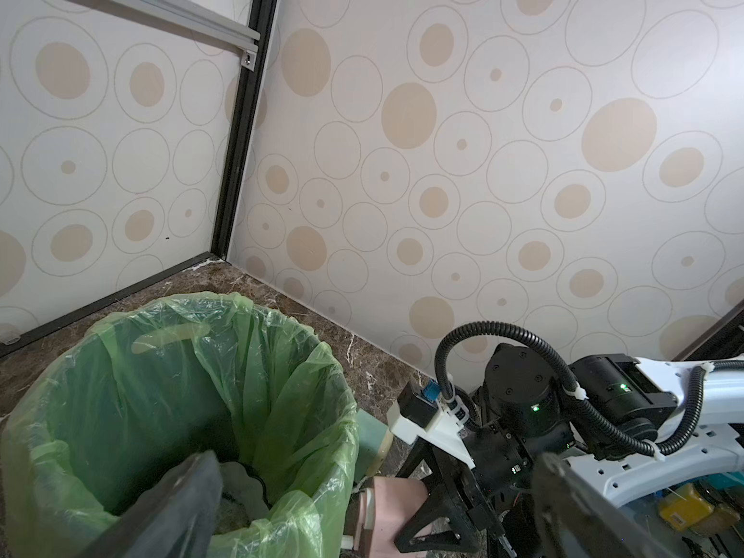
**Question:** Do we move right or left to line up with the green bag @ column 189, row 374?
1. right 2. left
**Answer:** 2

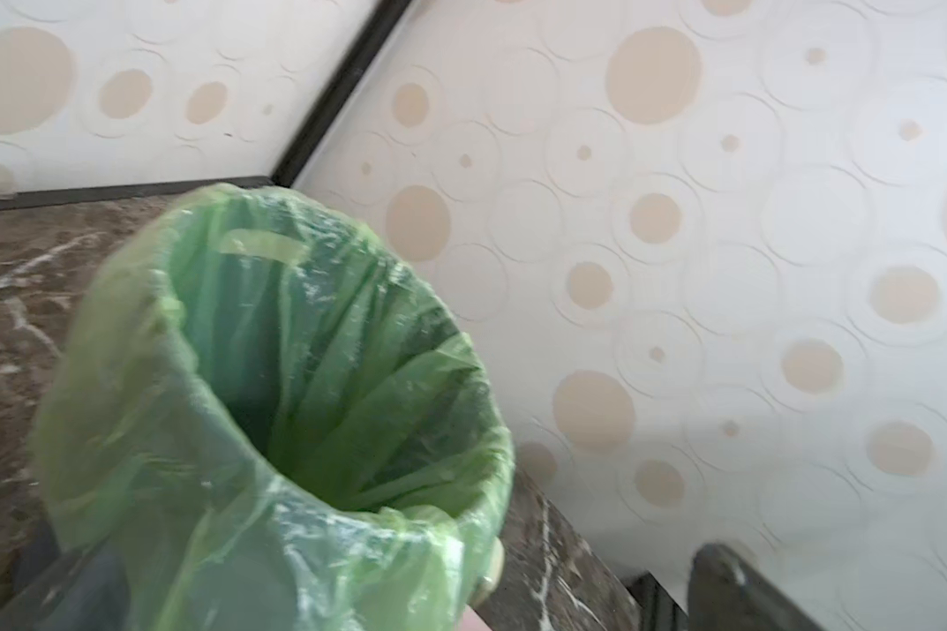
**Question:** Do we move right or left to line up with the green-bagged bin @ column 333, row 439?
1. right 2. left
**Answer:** 2

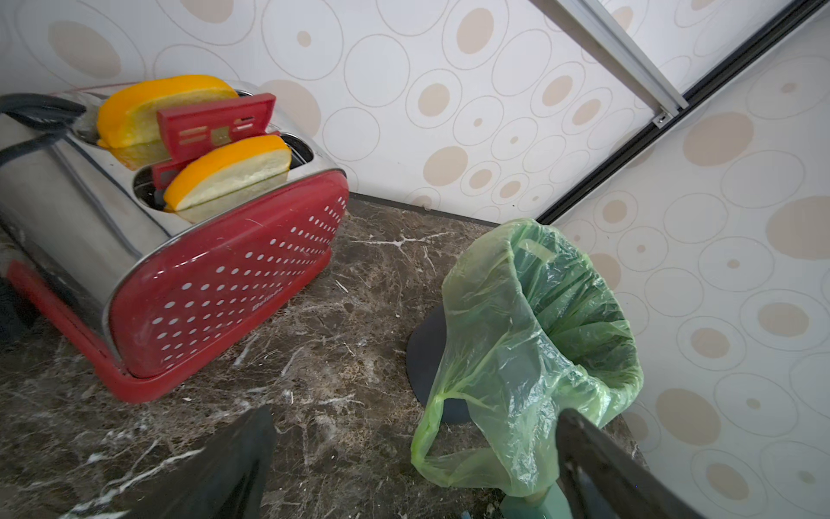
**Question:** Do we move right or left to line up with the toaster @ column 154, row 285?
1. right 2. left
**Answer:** 2

